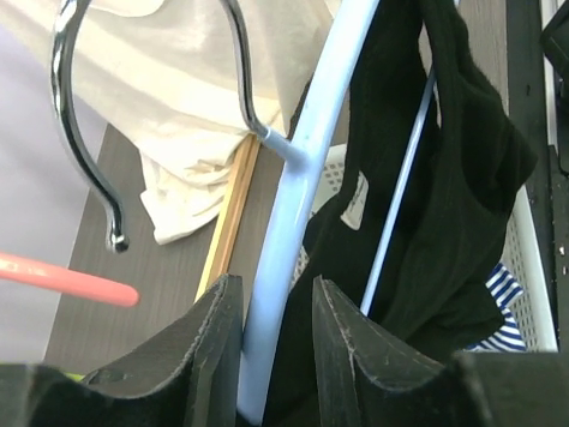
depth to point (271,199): 27.5 inches.
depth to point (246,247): 27.0 inches.
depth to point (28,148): 29.9 inches.
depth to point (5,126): 28.5 inches.
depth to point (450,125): 8.7 inches.
